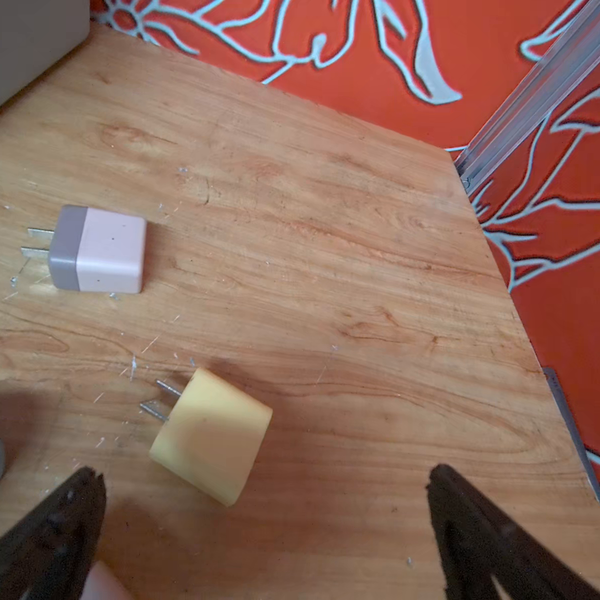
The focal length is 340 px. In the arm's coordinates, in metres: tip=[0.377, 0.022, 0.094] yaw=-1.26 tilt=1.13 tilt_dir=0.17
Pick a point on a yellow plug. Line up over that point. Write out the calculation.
Yellow plug: pixel (210, 436)
Where the gripper would land: (215, 515)
Gap right in the image ≈ -0.010 m
Gap up in the image ≈ 0.025 m
Image right, in the arm's axes = (cos(yaw), sin(yaw)) = (cos(-1.26), sin(-1.26)) = (0.306, -0.952)
Image up, in the arm's axes = (-sin(yaw), cos(yaw)) = (0.952, 0.306)
Move = gap right × image right + gap up × image up = -0.010 × (0.306, -0.952) + 0.025 × (0.952, 0.306) = (0.021, 0.017) m
Target = tip + move = (0.377, 0.022) + (0.021, 0.017) = (0.398, 0.039) m
Length of the move = √(0.021² + 0.017²) = 0.027 m
Already lined up (within 0.02 m)? 0.027 ≥ 0.02, so no
